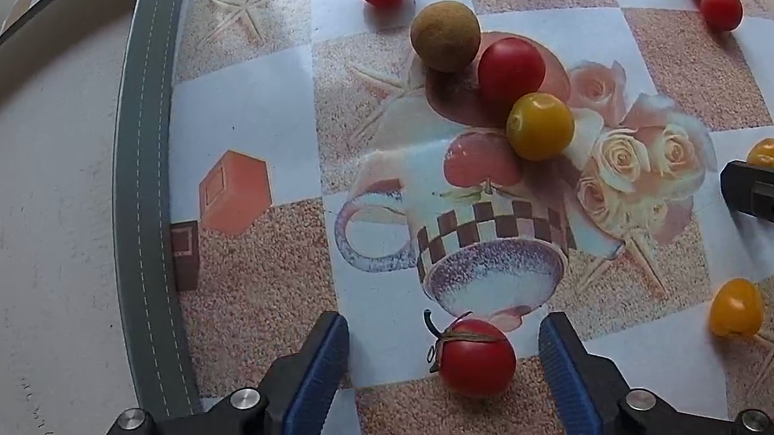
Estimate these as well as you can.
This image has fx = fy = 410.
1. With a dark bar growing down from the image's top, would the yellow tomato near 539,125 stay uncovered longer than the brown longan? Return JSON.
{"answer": "yes"}
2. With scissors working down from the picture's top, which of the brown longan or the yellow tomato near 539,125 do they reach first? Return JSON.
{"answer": "the brown longan"}
